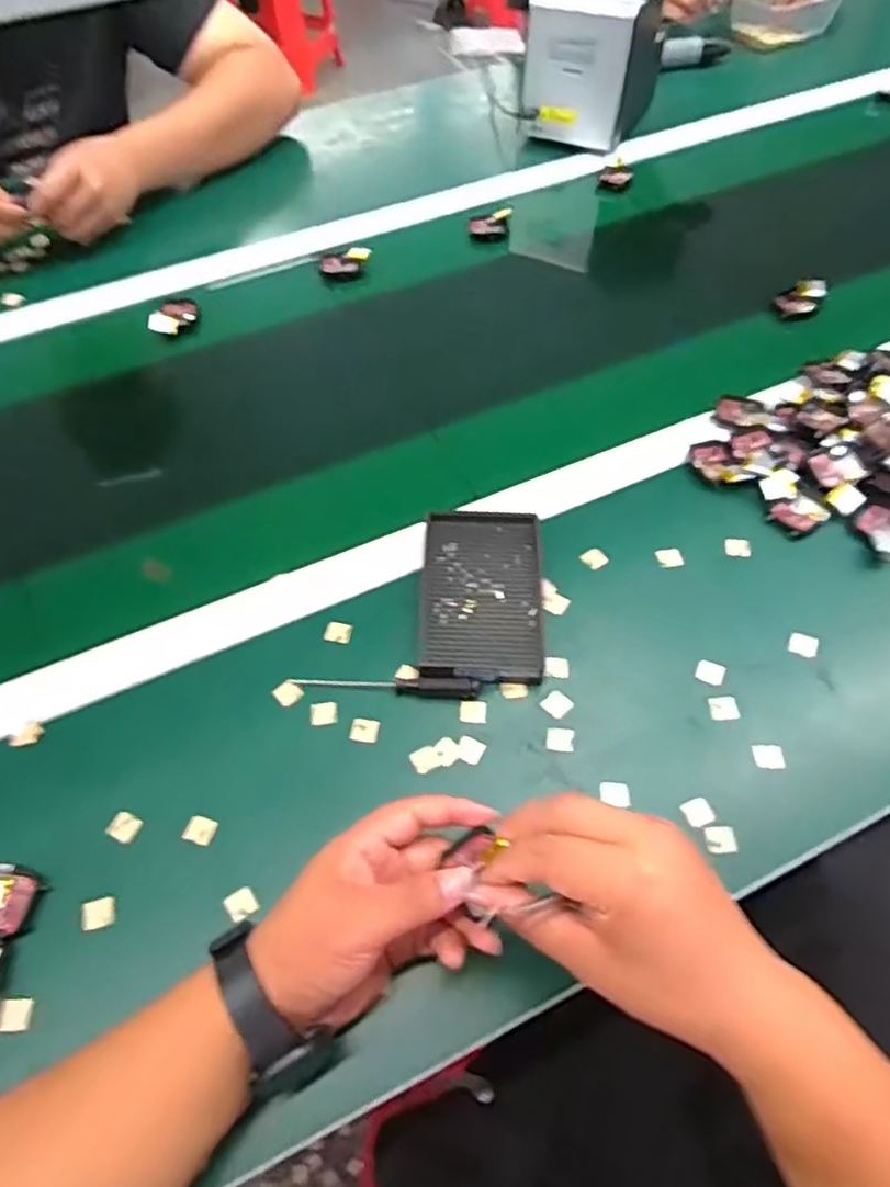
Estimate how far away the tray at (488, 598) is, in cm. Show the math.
Edges: (482, 511), (483, 682)
True size across the view ≈ 12.8 cm
Apparent size = √((483 − 482)² + (682 − 511)²) = 171 px
Focal length ≈ 710 px
Distance = focal length × true size ÷ apparent size = 710 × 12.8 ÷ 171 = 53.1 cm
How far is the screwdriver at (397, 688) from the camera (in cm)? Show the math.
Edges: (288, 681), (480, 690)
True size across the view ≈ 13.6 cm
Apparent size = √((480 − 288)² + (690 − 681)²) = 192 px
Distance = focal length × true size ÷ apparent size = 710 × 13.6 ÷ 192 = 50.3 cm
